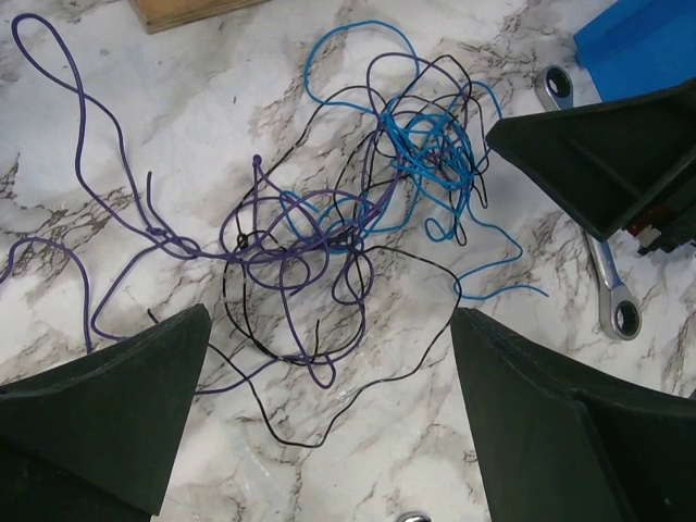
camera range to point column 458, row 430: 283 mm
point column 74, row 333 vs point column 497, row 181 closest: point column 74, row 333
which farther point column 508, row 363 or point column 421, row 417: point column 421, row 417
